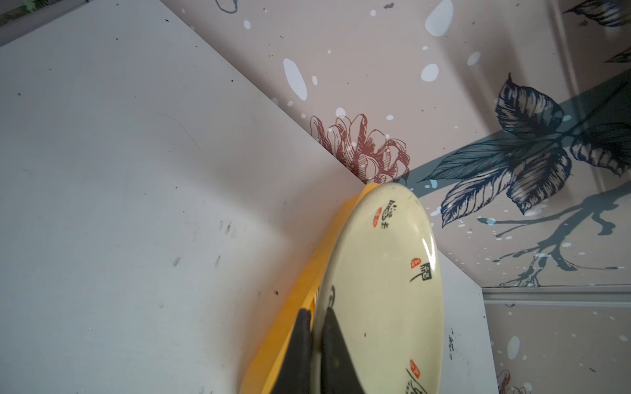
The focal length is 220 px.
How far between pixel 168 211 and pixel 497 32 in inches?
16.55

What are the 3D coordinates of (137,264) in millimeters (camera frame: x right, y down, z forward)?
(-162, 62, 203)

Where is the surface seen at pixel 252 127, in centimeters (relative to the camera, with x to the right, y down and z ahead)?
(-9.2, -9.1, 33.3)

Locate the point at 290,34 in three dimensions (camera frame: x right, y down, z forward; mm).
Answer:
(-33, -204, 308)

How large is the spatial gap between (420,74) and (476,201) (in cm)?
32.4

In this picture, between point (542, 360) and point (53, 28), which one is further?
point (542, 360)

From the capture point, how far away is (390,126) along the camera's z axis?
15.29 inches

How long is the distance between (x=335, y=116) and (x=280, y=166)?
5.29 inches

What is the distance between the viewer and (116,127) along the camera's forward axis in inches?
8.78

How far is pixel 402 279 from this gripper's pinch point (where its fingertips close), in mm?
97

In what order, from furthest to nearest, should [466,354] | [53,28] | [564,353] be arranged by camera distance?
1. [564,353]
2. [466,354]
3. [53,28]

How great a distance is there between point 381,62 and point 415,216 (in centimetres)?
24.0

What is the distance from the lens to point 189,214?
24.3cm

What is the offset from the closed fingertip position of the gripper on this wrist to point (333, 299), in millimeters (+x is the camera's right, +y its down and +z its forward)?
(10, -3, 11)

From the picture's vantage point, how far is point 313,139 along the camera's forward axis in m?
0.41

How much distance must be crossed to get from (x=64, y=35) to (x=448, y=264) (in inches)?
33.13

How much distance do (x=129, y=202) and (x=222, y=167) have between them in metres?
0.10

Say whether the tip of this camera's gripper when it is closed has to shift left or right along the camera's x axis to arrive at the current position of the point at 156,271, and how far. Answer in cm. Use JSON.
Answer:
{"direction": "left", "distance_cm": 14.9}

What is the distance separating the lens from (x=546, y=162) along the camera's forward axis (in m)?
0.38

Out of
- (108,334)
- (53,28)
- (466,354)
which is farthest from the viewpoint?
(466,354)

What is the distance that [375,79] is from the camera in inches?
13.11

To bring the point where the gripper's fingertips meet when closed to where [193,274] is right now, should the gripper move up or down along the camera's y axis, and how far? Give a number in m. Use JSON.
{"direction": "down", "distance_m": 0.028}

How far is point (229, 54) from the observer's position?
343 mm

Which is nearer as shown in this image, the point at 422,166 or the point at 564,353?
the point at 422,166

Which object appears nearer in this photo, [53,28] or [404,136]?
[53,28]

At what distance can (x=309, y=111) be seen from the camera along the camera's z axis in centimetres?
39.5

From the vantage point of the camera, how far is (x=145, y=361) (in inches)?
7.41
